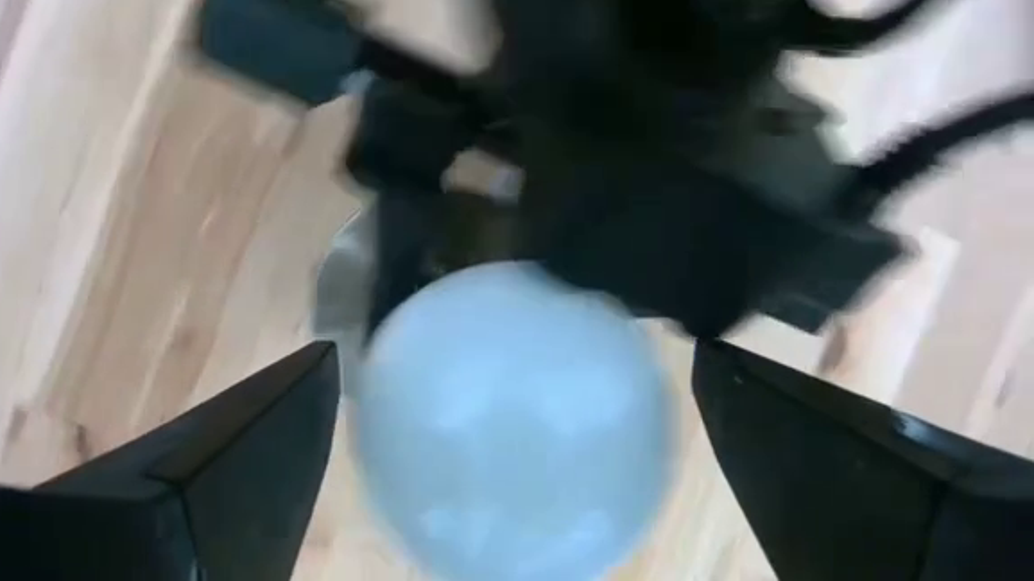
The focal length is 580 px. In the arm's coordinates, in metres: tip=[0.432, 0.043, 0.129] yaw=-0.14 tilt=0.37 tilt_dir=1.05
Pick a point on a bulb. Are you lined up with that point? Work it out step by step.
Bulb: pixel (509, 411)
Spot straight below the gripper: (522, 361)
Gap right in the image ≈ -0.005 m
Gap up in the image ≈ -0.007 m
Image right, in the arm's axes = (cos(yaw), sin(yaw)) = (cos(-0.14), sin(-0.14)) = (0.990, -0.140)
Image up, in the arm's axes = (-sin(yaw), cos(yaw)) = (0.140, 0.990)
Move = gap right * image right + gap up * image up = -0.005 * (0.990, -0.140) + (-0.007) * (0.140, 0.990) = (-0.006, -0.006) m
Target = tip + move = (0.432, 0.043) + (-0.006, -0.006) = (0.426, 0.037) m
Length of the move = sqrt((-0.006)^2 + (-0.006)^2) = 0.008 m
Lined up (within 0.02 m)? 0.008 < 0.02, so yes
